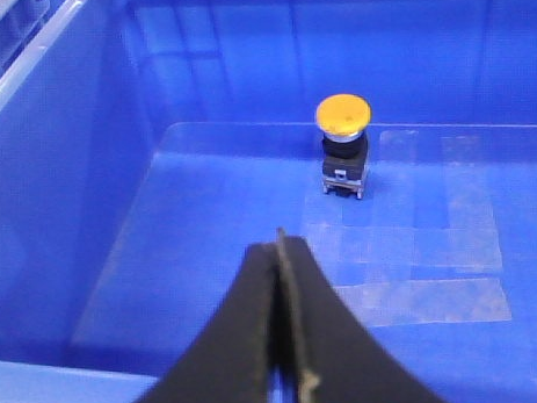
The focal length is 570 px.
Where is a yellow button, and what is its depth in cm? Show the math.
Location: (343, 114)
Opposite edges: (316, 114), (370, 114)
Size in pixels = 370 - 316 = 54 px
Actual size ≈ 3.8 cm
Depth = focal length * actual size / size in pixels = 570 * 3.8 / 54 = 40.1 cm
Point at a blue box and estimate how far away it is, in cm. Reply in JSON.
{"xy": [75, 232], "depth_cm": 38.2}
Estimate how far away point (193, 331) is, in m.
0.38
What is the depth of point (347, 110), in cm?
39.8
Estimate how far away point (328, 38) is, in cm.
43.9
